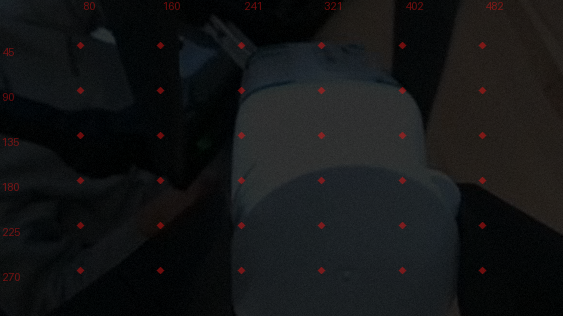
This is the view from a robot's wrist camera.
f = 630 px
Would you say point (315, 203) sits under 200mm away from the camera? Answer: yes
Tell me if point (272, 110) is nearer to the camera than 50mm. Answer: no
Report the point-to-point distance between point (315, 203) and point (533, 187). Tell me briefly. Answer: Point (533, 187) lies at a distance from point (315, 203) of about 323mm.
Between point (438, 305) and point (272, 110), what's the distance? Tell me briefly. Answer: The segment joining point (438, 305) and point (272, 110) has a length of 43mm.
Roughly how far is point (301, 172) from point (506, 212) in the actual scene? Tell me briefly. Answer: As the crow flies, point (301, 172) to point (506, 212) is 32mm.
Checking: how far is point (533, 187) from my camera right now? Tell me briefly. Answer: The distance from the camera to point (533, 187) is 383mm.
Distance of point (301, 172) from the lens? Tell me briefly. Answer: Point (301, 172) lies at roughly 95mm from the camera.
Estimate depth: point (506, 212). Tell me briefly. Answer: From where the picture was taken, point (506, 212) is about 95mm away.
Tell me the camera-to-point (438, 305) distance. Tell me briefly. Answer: Looking through the camera, point (438, 305) is about 104mm away.
